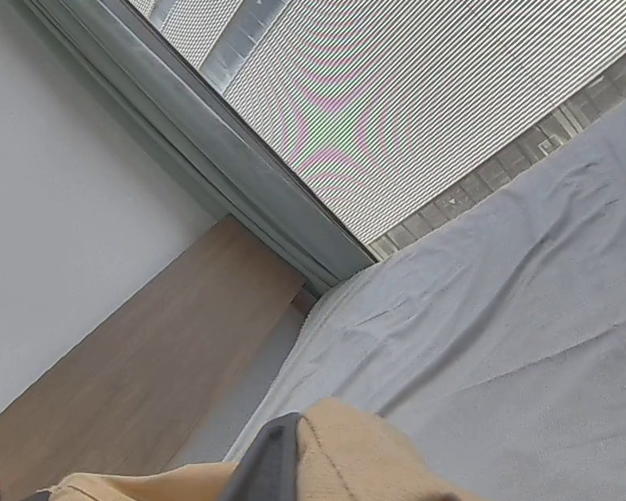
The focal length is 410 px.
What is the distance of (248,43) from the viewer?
51.44 inches

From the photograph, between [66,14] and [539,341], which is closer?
[539,341]

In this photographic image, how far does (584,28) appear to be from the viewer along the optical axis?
883mm

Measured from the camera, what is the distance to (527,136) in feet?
3.582

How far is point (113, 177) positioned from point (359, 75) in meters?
0.934

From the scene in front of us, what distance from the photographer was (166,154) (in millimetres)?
1490

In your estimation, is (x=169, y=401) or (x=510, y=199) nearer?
(x=510, y=199)

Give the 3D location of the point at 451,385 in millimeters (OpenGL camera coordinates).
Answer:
(217, -213, -622)

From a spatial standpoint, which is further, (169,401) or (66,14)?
(66,14)

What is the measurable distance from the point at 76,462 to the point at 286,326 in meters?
0.791

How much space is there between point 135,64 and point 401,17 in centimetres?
92.1

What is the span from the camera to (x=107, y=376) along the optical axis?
100.9 centimetres

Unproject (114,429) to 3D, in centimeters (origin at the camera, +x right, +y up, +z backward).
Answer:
(-49.6, -46.3, -94.9)

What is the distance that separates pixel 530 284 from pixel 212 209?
3.952 ft

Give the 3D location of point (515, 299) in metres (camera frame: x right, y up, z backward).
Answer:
(0.338, -0.087, -0.653)

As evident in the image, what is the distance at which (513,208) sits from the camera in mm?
912

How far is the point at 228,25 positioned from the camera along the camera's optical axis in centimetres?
129.8

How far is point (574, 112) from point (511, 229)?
1.569ft

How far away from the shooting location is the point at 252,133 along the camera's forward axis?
4.875 feet

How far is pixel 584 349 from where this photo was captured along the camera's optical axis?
0.459 meters

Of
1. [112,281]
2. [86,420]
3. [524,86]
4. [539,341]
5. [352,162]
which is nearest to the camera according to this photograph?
[539,341]

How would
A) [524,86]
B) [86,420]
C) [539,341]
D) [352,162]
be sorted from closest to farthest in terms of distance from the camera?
[539,341] → [86,420] → [524,86] → [352,162]

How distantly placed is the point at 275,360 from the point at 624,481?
44.34 inches
